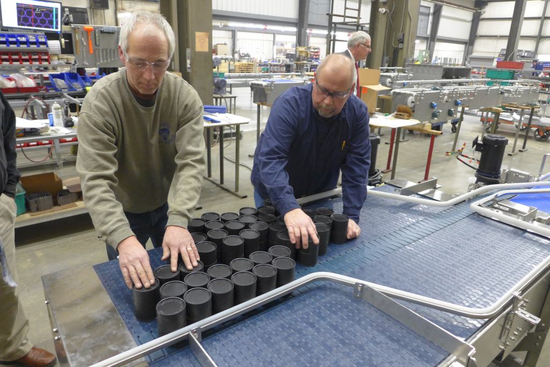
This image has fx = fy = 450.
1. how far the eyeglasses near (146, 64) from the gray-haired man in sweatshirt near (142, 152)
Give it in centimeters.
approx. 35 cm
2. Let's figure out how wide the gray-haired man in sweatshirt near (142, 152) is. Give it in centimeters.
approx. 43 cm
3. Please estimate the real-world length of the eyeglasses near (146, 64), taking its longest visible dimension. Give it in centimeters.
approx. 14 cm
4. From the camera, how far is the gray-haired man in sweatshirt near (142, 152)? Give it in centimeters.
approx. 168 cm
